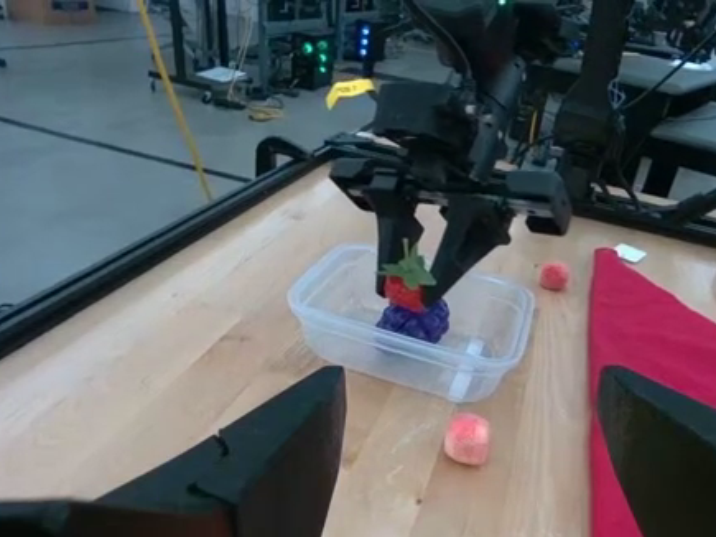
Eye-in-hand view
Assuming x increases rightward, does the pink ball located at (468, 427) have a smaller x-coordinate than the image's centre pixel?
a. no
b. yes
a
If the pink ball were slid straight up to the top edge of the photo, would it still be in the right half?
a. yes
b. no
a
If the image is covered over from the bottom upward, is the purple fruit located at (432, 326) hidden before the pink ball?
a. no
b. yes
a
